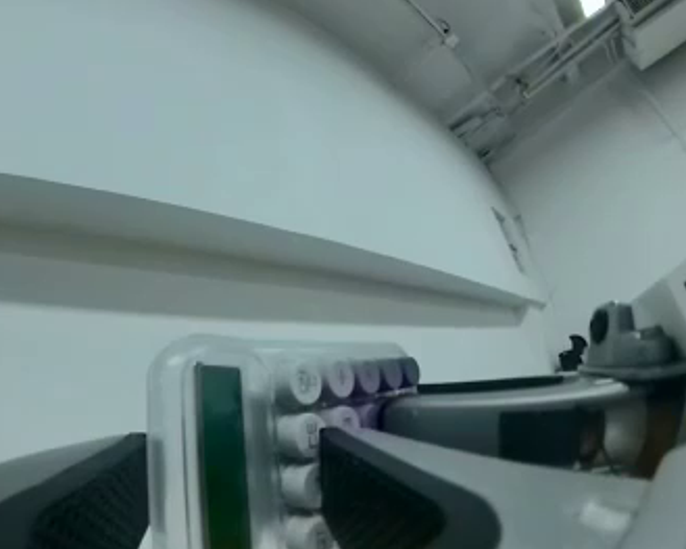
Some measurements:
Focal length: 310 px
What's the range from the camera to the spot at pixel (413, 259)?
Answer:
The depth is 1.02 meters.
The spot at pixel (411, 111) vs the spot at pixel (115, 380), which is nearer the lens?
Answer:
That's the spot at pixel (115, 380).
How far does the camera sit from the spot at pixel (282, 42)?
Answer:
Around 1.10 meters.
Depth-wise, which is further back, the spot at pixel (363, 59) or the spot at pixel (405, 159)?
Answer:
It's the spot at pixel (363, 59).
Find the distance between the spot at pixel (516, 188) and the camera.
Answer:
Looks like 3.25 meters.
In the actual world, the spot at pixel (282, 42) is how far from the spot at pixel (413, 259)?
Answer:
0.99 meters or so.
